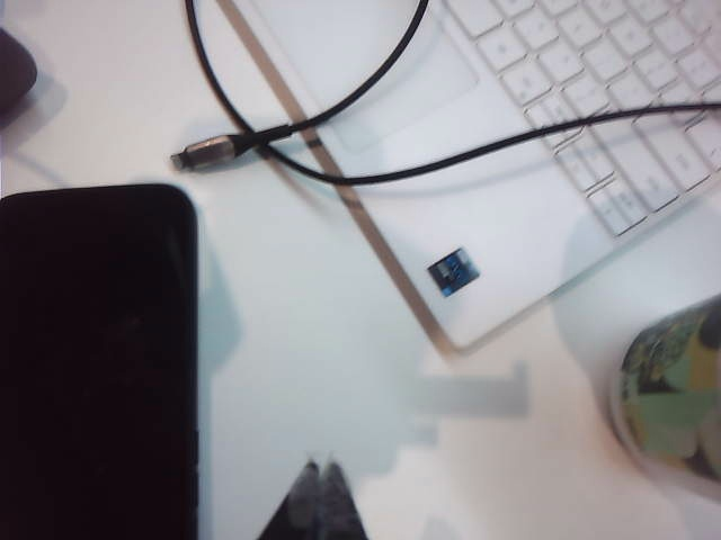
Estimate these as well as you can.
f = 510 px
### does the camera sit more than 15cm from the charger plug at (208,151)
yes

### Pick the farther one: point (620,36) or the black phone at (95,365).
point (620,36)

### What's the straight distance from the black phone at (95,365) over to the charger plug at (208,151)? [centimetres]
9.4cm

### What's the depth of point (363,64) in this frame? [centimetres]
23.0cm

